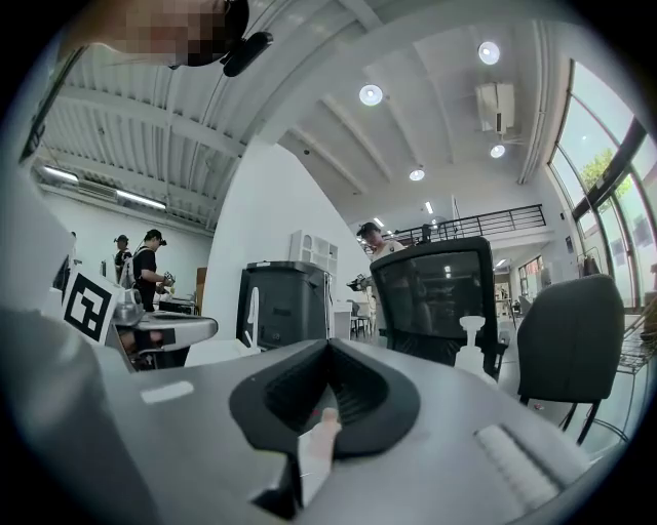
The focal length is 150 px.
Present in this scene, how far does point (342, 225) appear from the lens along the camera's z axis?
372.2 cm

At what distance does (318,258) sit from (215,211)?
7.539 feet

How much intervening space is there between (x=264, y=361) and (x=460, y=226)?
6.795m

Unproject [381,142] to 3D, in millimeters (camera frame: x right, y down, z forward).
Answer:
(1821, -4142, 4391)

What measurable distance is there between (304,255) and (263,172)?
1.388 meters

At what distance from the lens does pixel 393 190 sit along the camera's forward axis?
19.845ft

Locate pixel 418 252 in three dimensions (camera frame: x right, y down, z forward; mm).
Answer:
(295, -33, 468)

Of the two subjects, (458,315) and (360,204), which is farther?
(360,204)

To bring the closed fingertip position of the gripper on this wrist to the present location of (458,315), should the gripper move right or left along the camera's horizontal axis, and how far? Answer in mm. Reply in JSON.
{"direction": "right", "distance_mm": 431}

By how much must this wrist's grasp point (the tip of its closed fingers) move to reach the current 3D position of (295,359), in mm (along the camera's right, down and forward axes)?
(-12, 3, -26)

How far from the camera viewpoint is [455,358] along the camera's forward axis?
408mm

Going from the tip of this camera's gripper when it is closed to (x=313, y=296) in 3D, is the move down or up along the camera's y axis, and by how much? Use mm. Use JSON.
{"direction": "down", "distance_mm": 173}

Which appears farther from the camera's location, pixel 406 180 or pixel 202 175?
pixel 406 180

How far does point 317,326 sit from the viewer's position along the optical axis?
1.029m

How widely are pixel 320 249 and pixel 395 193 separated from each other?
5.215 meters

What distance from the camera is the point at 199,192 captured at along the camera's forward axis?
2.315 metres

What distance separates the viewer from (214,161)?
1713 millimetres

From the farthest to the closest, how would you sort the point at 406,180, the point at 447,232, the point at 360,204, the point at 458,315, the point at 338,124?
1. the point at 360,204
2. the point at 406,180
3. the point at 447,232
4. the point at 338,124
5. the point at 458,315

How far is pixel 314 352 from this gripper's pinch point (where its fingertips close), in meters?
0.014

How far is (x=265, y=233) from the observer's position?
7.136 feet

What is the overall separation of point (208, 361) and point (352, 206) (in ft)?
24.118

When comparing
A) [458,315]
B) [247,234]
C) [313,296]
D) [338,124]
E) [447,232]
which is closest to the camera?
[458,315]

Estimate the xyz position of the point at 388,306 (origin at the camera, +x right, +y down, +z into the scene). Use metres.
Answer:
(0.274, 0.196, 0.667)

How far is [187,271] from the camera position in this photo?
3.049m

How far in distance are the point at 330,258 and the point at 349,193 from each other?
5103mm

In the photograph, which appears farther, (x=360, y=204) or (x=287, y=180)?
(x=360, y=204)

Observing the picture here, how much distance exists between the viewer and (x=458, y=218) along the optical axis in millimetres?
4617
